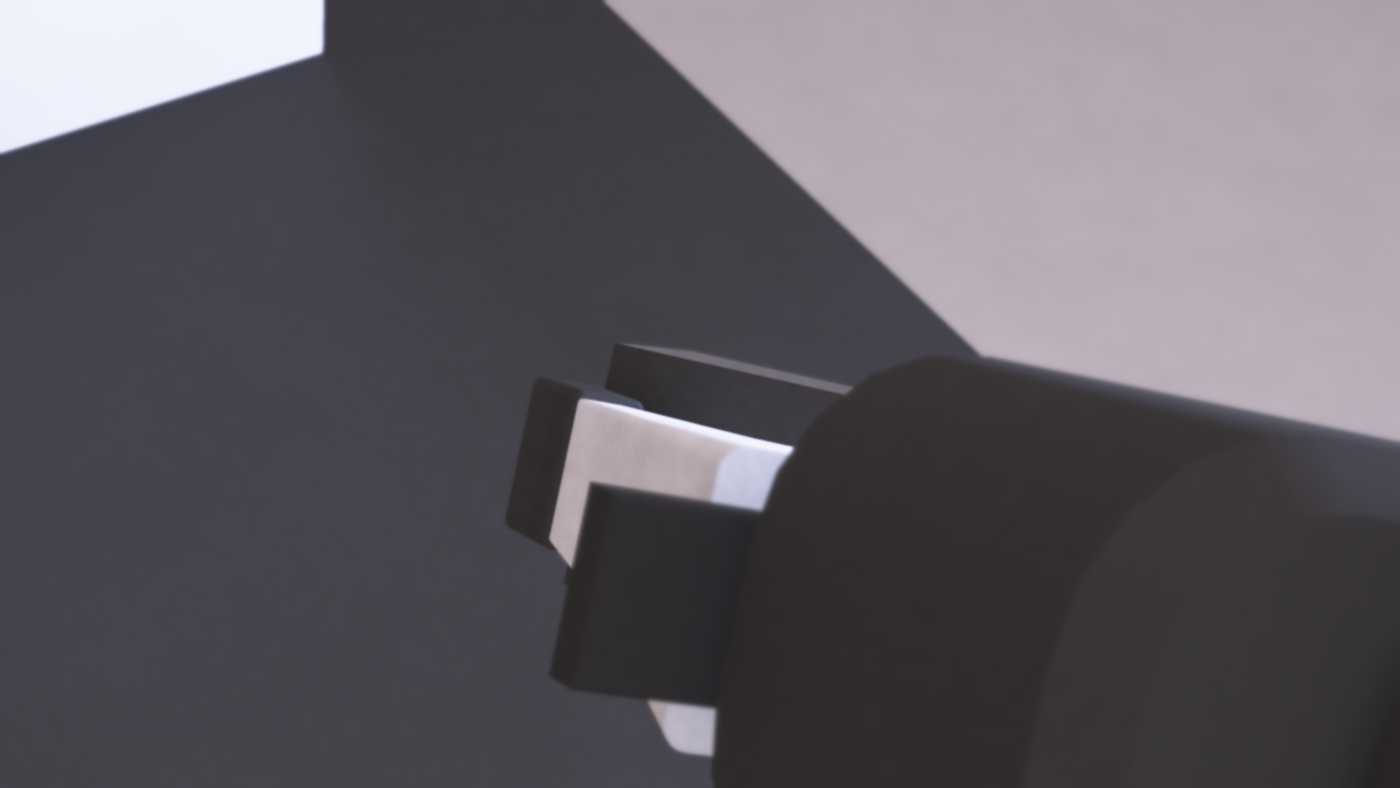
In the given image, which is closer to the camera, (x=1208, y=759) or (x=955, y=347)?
(x=1208, y=759)

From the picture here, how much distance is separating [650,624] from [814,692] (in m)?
0.02

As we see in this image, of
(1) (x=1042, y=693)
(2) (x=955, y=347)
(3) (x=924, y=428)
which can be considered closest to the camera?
(1) (x=1042, y=693)

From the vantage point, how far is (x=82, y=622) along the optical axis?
2.277 ft

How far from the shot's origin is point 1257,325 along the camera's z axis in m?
2.12

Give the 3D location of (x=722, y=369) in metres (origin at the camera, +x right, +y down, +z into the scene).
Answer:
(0.003, -0.003, 0.307)

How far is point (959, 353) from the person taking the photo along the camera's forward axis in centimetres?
81.6

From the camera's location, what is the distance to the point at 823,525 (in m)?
0.19

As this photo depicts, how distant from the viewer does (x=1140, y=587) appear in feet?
0.52

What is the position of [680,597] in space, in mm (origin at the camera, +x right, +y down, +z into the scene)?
(-2, 16, 201)

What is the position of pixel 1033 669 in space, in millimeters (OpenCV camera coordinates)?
(21, 17, 160)

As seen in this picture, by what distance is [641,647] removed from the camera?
0.20 m

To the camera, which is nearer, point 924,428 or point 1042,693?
point 1042,693

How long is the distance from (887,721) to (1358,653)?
32 millimetres

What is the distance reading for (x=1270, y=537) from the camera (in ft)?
0.52

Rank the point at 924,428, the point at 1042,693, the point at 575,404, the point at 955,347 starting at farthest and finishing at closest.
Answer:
the point at 955,347, the point at 575,404, the point at 924,428, the point at 1042,693

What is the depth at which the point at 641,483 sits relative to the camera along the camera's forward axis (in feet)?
0.81

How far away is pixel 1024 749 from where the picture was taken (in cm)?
15.9

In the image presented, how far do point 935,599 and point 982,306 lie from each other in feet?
6.35

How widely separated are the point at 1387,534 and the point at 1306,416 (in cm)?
193.5

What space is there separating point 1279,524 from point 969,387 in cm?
3.6

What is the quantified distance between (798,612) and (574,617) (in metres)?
0.02
